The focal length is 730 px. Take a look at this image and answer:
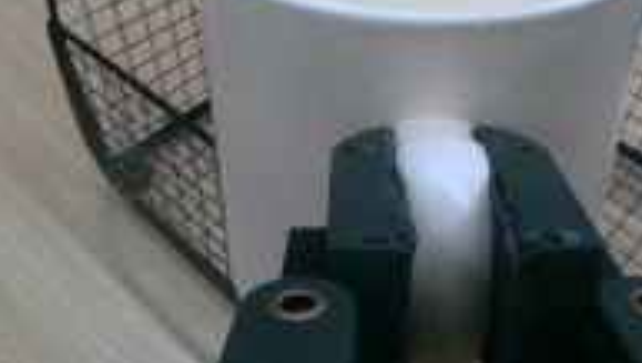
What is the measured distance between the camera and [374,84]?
0.092m

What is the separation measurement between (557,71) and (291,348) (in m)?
0.052

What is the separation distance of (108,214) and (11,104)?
100mm

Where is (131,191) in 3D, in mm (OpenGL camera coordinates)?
(-90, -4, -355)

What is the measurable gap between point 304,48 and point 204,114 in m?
0.308

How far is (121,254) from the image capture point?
34.2cm

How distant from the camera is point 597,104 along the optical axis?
10.1 cm

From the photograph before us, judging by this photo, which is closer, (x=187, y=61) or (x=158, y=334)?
(x=158, y=334)

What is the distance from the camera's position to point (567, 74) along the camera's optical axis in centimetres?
9.3

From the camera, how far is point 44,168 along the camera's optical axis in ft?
1.233

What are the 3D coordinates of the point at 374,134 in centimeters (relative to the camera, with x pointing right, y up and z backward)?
(0.7, 0.6, -9.4)

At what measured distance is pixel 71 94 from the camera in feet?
1.073

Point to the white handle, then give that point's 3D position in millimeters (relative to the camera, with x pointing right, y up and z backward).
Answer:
[440,248], at (13, -7, -80)

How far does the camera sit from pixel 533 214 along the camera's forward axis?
75mm

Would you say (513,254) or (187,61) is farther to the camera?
(187,61)

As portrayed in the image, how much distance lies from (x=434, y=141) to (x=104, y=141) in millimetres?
297

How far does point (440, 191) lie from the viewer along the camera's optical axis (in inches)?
3.24

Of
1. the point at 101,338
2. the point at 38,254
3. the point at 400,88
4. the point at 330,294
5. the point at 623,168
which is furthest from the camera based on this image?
the point at 623,168
